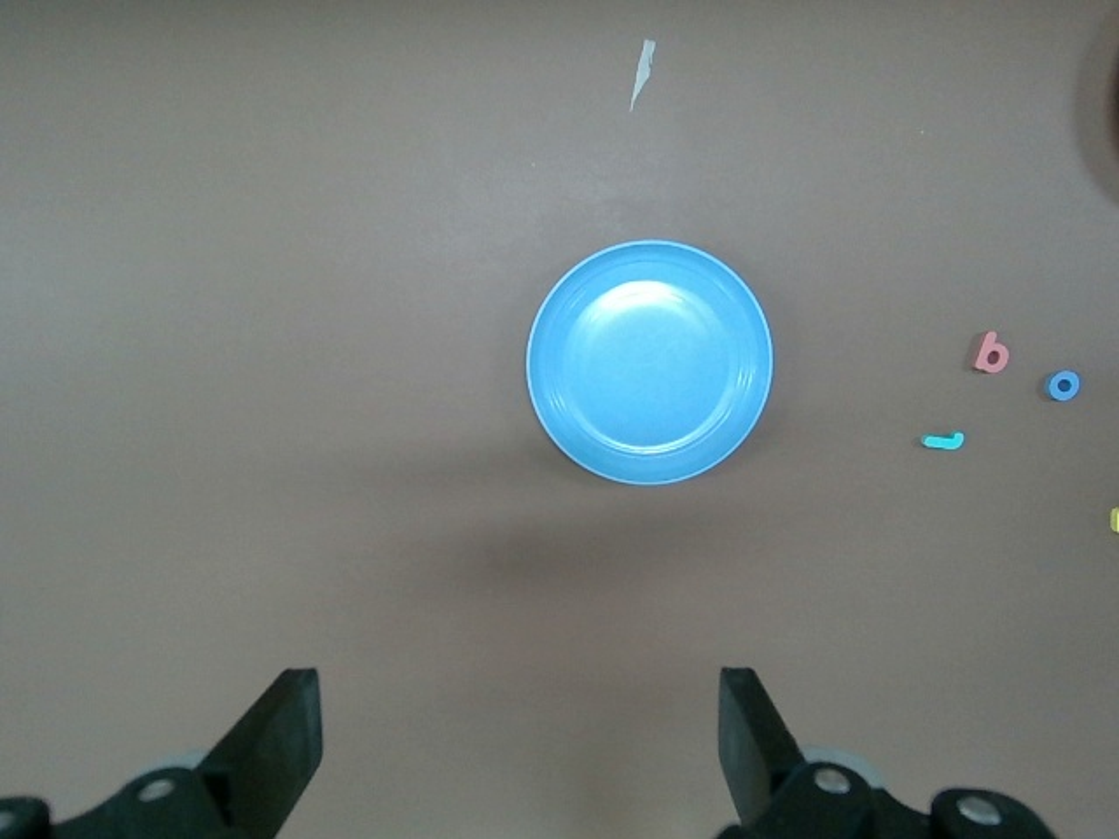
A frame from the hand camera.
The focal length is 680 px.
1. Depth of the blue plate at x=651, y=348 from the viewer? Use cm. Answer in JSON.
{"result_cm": 56}
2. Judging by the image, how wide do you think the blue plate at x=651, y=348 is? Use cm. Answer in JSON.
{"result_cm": 20}
